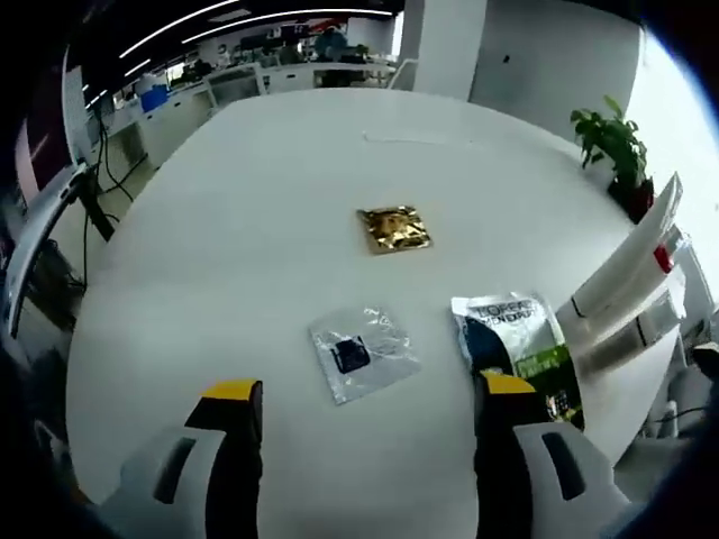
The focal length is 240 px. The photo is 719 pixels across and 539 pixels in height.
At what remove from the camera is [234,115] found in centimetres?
52.3

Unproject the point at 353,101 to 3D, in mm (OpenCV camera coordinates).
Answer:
(-32, -492, 574)

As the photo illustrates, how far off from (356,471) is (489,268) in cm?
20.6

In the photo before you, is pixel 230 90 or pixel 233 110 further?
pixel 230 90

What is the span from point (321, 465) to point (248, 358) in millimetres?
90

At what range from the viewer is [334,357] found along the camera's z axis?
0.154 m

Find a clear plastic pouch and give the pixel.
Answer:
[362, 354]

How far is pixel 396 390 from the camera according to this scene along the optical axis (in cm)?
14.2

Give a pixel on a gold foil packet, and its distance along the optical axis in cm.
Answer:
(394, 229), 23.2 cm

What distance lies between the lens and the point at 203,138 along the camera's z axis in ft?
1.353

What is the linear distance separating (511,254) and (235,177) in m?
0.373

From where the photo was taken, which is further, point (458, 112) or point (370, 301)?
point (458, 112)

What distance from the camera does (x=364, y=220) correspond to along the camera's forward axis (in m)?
0.239

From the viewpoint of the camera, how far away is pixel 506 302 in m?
0.184

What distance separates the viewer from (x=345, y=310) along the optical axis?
0.582ft

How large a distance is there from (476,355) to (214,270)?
23.8 cm

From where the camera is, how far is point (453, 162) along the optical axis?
348 millimetres

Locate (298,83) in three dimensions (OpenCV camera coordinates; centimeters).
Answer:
(-58.0, -162.7, 156.1)

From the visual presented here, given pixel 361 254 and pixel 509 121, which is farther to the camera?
pixel 509 121
